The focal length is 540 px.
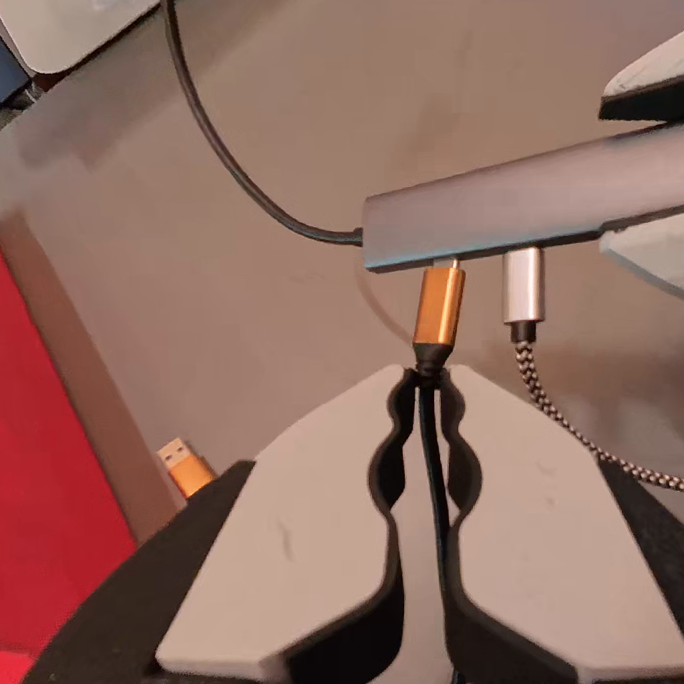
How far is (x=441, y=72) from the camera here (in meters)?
0.291

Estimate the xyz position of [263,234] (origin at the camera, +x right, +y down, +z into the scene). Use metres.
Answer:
(-0.035, -0.051, 0.290)

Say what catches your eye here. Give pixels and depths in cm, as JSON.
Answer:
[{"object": "grey hub", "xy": [547, 198], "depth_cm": 11.9}, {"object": "silver plug", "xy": [525, 285], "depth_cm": 12.1}, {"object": "grey table", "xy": [338, 53], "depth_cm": 32.2}, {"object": "orange USB-A plug", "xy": [186, 469], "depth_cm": 24.1}]

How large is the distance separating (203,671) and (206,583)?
0.041 ft

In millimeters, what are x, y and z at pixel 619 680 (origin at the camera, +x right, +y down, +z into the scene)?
(32, 39, 53)

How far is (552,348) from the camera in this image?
213 millimetres

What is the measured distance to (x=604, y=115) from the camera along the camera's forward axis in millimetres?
114

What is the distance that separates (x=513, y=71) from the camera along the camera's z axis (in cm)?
27.6

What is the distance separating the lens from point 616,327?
8.13 inches

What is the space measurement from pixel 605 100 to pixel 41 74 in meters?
0.397

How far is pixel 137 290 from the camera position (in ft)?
0.996

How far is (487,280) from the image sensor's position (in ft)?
0.773

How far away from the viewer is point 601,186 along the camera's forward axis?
112mm
